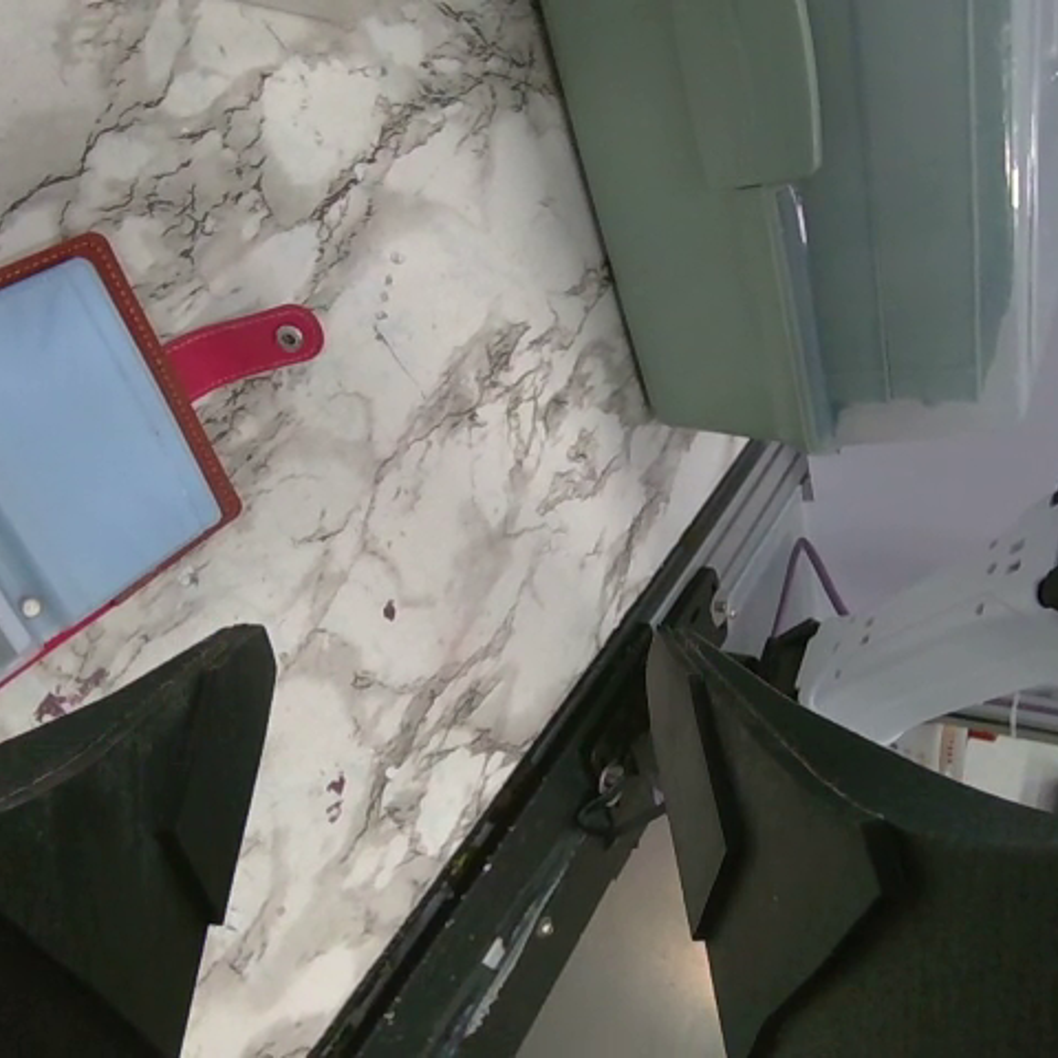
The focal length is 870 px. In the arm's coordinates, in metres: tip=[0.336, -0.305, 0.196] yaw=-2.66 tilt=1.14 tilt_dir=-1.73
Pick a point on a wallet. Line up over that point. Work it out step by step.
Wallet: pixel (1, 463)
Spot straight below the gripper: (18, 582)
Gap right in the picture ≈ -0.004 m
Gap up in the picture ≈ 0.035 m
Picture right, in the arm's axes = (cos(yaw), sin(yaw)) = (cos(-2.66), sin(-2.66)) = (-0.886, -0.463)
Picture up, in the arm's axes = (-sin(yaw), cos(yaw)) = (0.463, -0.886)
Move = gap right × picture right + gap up × picture up = -0.004 × (-0.886, -0.463) + 0.035 × (0.463, -0.886) = (0.020, -0.029) m
Goal = tip + move = (0.336, -0.305) + (0.020, -0.029) = (0.356, -0.334) m
Distance to move = √(0.020² + (-0.029)²) = 0.035 m
Already lined up (within 0.02 m)? 0.035 ≥ 0.02, so no
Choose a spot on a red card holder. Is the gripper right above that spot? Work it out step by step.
Red card holder: pixel (232, 351)
Spot straight below the gripper: (18, 582)
Gap right in the picture ≈ 0.071 m
Gap up in the picture ≈ 0.075 m
Picture right, in the arm's axes = (cos(yaw), sin(yaw)) = (cos(-2.66), sin(-2.66)) = (-0.886, -0.463)
Picture up, in the arm's axes = (-sin(yaw), cos(yaw)) = (0.463, -0.886)
Move = gap right × picture right + gap up × picture up = 0.071 × (-0.886, -0.463) + 0.075 × (0.463, -0.886) = (-0.028, -0.099) m
Goal = tip + move = (0.336, -0.305) + (-0.028, -0.099) = (0.308, -0.404) m
Distance to move = √((-0.028)² + (-0.099)²) = 0.103 m
Lined up (within 0.02 m)? 0.103 ≥ 0.02, so no
